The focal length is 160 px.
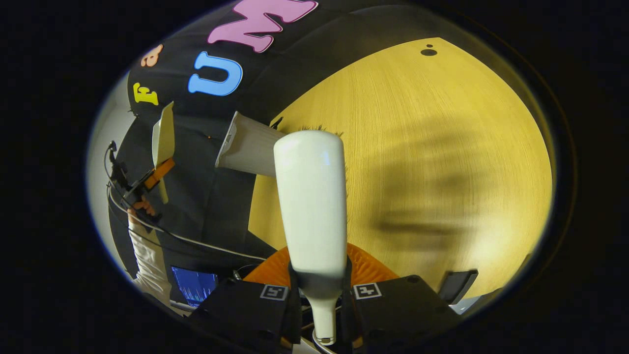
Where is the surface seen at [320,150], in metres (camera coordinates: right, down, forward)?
(0.003, -0.018, 0.081)

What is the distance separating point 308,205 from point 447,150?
0.273 m

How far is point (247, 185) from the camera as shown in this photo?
1.127 meters

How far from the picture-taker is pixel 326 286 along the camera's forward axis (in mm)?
91

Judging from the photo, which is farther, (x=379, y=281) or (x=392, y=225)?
(x=392, y=225)

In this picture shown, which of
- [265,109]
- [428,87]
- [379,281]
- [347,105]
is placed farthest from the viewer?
[265,109]

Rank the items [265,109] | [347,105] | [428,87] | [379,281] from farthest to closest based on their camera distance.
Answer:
[265,109]
[347,105]
[428,87]
[379,281]

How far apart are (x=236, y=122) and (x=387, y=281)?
1.803 feet

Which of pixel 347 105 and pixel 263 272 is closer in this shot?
pixel 263 272

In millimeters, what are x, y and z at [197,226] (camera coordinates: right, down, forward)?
(-914, 406, 923)

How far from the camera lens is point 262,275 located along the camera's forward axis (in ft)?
0.272

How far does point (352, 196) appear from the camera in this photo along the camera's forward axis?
1.137 ft

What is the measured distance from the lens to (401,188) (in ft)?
0.860

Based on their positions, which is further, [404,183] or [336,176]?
[404,183]

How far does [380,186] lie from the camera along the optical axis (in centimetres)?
29.9

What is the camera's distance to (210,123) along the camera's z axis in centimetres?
93.3

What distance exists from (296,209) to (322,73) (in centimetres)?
78.7

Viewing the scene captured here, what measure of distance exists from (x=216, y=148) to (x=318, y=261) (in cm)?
120.0

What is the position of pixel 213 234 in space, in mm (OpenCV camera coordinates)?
(-815, 484, 1000)

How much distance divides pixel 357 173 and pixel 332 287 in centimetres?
29.5

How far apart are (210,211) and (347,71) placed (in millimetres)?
1313

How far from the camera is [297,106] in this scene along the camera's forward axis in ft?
2.571

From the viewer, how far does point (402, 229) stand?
0.237 meters
